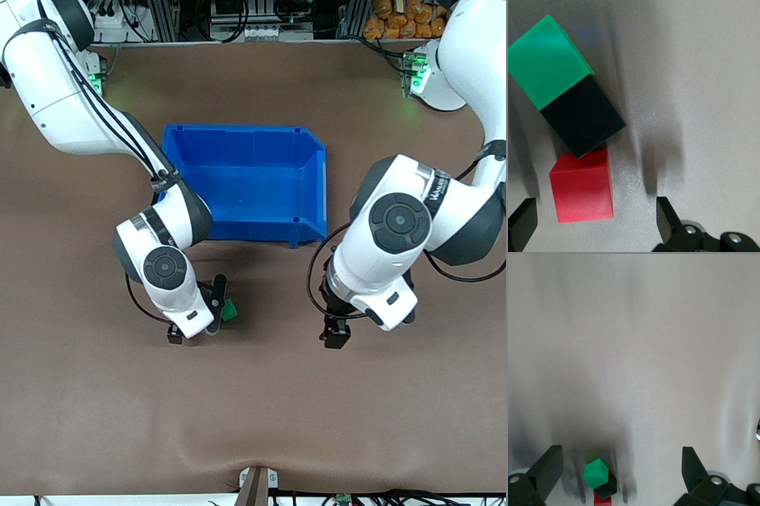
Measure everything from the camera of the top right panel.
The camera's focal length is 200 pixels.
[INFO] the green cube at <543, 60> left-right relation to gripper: left
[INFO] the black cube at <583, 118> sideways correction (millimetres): left 4
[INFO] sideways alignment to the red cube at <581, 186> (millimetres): left 6
